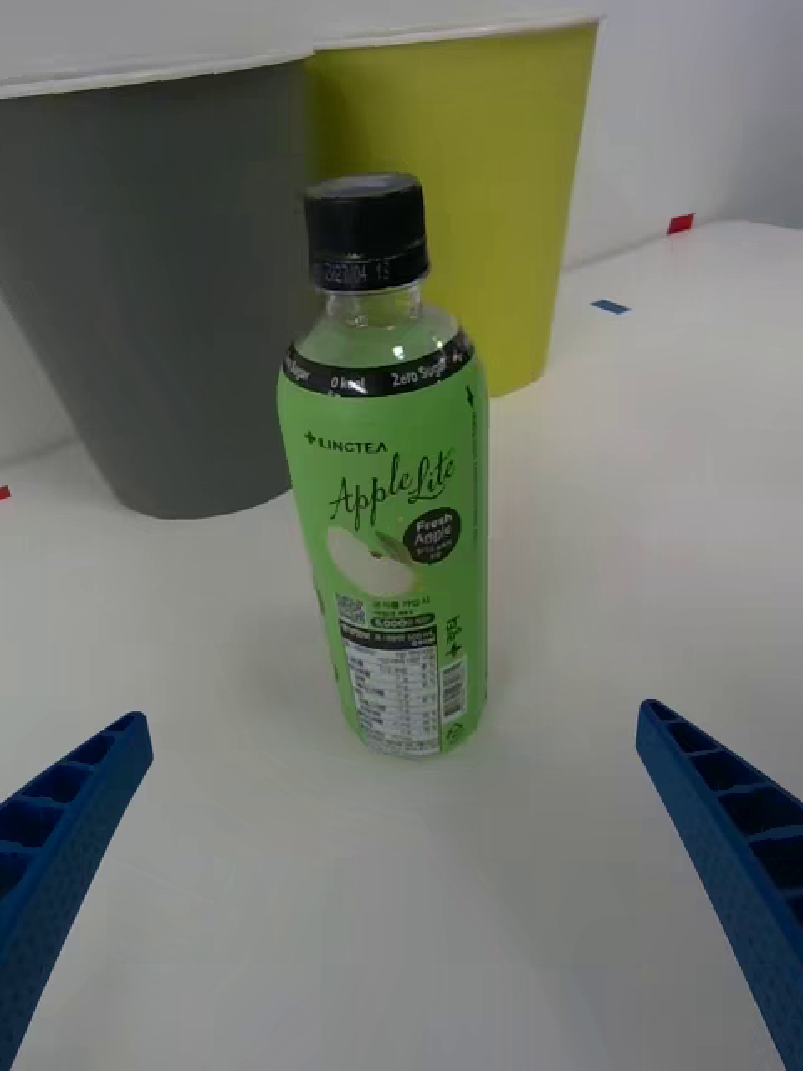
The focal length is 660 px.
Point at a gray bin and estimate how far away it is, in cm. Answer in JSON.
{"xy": [163, 273], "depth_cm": 31.1}
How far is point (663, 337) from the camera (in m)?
0.563
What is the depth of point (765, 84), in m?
0.737
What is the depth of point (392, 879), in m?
0.224
